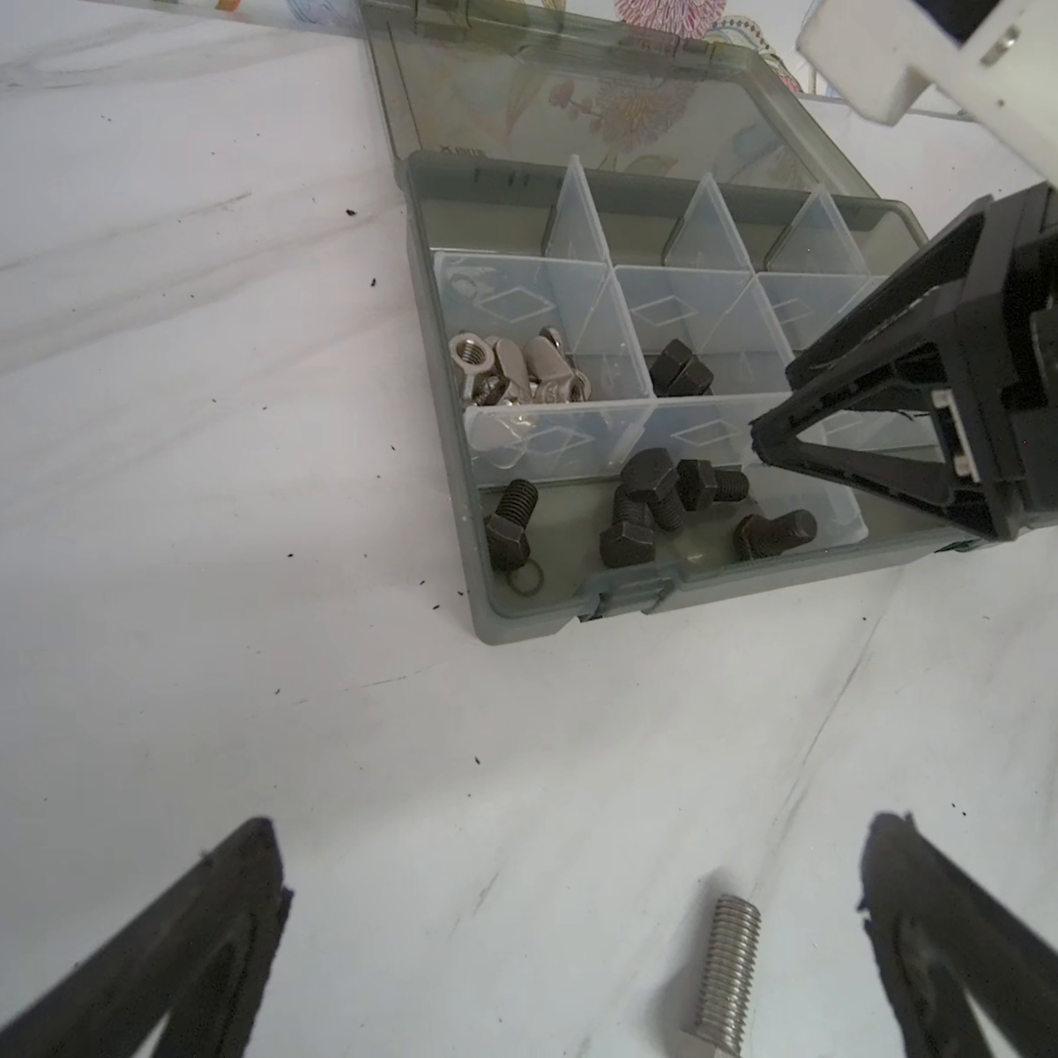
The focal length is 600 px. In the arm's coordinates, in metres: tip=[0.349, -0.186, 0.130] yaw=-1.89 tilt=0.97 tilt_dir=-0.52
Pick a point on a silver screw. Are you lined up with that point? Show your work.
Silver screw: at (727, 975)
Spot straight below the gripper: (465, 851)
Offset right in the image ≈ 0.086 m
Offset up in the image ≈ -0.034 m
Image right, in the arm's axes = (cos(yaw), sin(yaw)) = (cos(-1.89), sin(-1.89)) = (-0.314, -0.949)
Image up, in the arm's axes = (-sin(yaw), cos(yaw)) = (0.949, -0.314)
Move = offset right × image right + offset up × image up = 0.086 × (-0.314, -0.949) + (-0.034) × (0.949, -0.314) = (-0.059, -0.071) m
Goal = tip + move = (0.349, -0.186) + (-0.059, -0.071) = (0.290, -0.257) m
Length of the move = √((-0.059)² + (-0.071)²) = 0.092 m
Lined up (within 0.02 m)? 0.092 ≥ 0.02, so no
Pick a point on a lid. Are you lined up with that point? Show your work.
Lid: at (516, 82)
Spot straight below the gripper: (465, 851)
Offset right in the image ≈ -0.001 m
Offset up in the image ≈ 0.403 m
Image right, in the arm's axes = (cos(yaw), sin(yaw)) = (cos(-1.89), sin(-1.89)) = (-0.314, -0.949)
Image up, in the arm's axes = (-sin(yaw), cos(yaw)) = (0.949, -0.314)
Move = offset right × image right + offset up × image up = -0.001 × (-0.314, -0.949) + 0.403 × (0.949, -0.314) = (0.383, -0.126) m
Goal = tip + move = (0.349, -0.186) + (0.383, -0.126) = (0.732, -0.312) m
Length of the move = √(0.383² + (-0.126)²) = 0.403 m
Lined up (within 0.02 m)? 0.403 ≥ 0.02, so no
